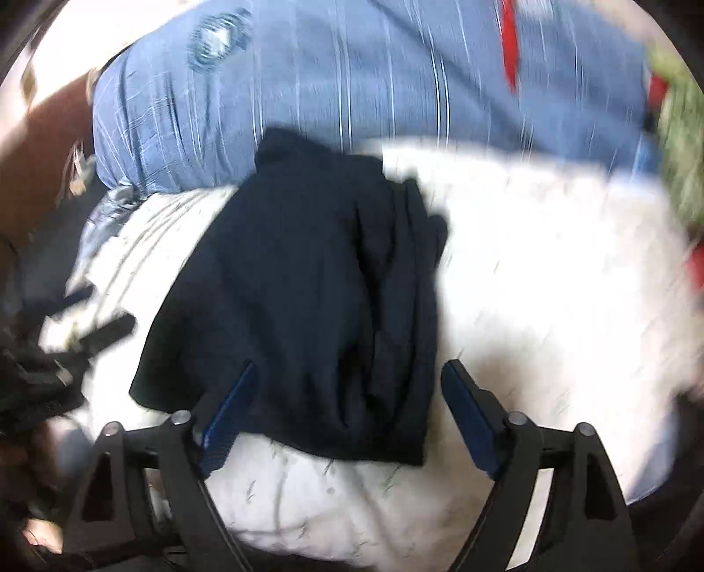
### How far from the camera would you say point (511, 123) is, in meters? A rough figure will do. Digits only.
0.31

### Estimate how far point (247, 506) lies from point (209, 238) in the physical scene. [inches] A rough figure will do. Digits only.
10

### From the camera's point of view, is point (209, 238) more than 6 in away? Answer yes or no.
yes

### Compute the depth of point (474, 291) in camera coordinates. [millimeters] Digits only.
233

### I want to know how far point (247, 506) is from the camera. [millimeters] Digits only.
160

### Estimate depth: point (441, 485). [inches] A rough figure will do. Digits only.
6

